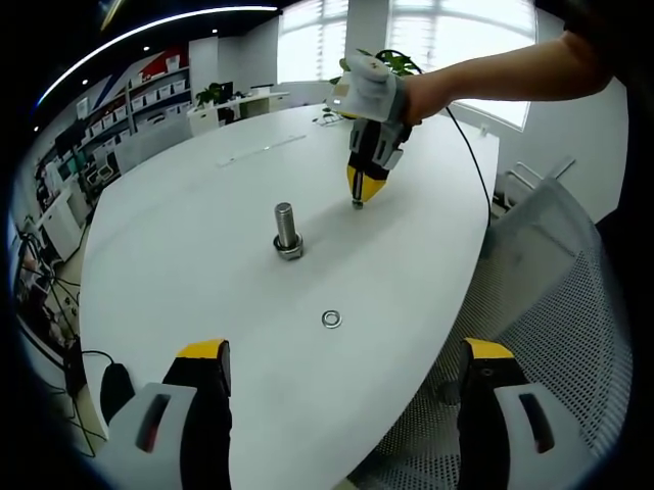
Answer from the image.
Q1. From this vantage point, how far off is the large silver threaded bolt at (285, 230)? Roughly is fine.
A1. Approx. 23 centimetres

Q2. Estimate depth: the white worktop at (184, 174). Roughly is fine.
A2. Approx. 45 centimetres

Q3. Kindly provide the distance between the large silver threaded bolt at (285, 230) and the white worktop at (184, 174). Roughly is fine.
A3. Approx. 46 centimetres

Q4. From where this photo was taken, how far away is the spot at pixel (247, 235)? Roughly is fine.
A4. Approx. 29 centimetres

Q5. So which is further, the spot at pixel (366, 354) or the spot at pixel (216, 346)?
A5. The spot at pixel (366, 354)

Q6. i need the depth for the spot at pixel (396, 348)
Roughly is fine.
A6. Approx. 18 centimetres

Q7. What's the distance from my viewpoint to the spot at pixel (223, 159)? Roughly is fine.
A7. Approx. 50 centimetres

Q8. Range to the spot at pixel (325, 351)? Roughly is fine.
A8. Approx. 18 centimetres

